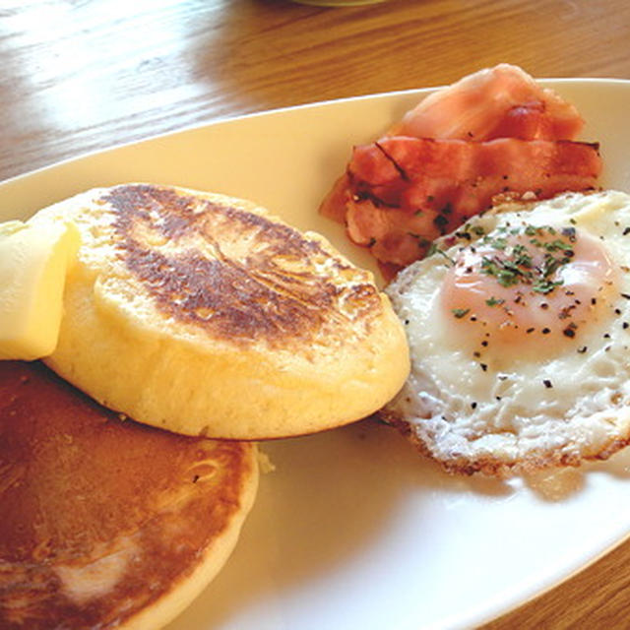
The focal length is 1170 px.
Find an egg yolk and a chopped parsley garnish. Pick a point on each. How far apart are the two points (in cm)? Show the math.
Egg yolk: at (528, 290), depth ≈ 30.0 cm
Chopped parsley garnish: at (524, 258), depth ≈ 30.7 cm
Difference across the image ≈ 0.9 cm
Depth difference = 30.7 − 30.0 = 0.7 cm
Total distance = √(difference across the image² + depth difference²) = √(0.9² + 0.7²) = 1.1 cm
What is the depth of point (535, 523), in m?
0.255
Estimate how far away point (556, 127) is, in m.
0.343
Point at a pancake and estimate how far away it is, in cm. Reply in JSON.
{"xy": [219, 317], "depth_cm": 25.8}
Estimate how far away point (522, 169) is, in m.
0.337
